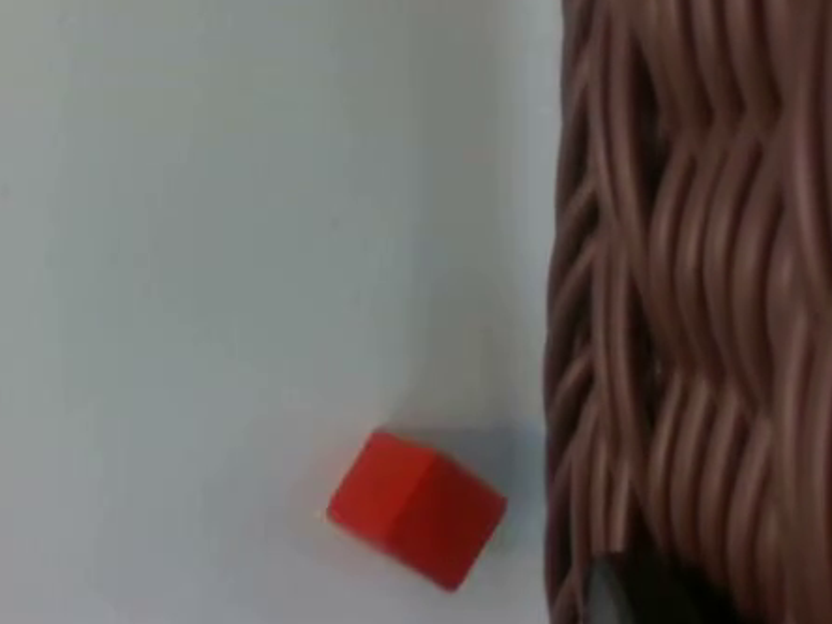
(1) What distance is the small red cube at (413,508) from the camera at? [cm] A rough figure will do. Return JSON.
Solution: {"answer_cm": 30}
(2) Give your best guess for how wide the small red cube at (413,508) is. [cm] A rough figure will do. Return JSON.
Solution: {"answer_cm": 4}
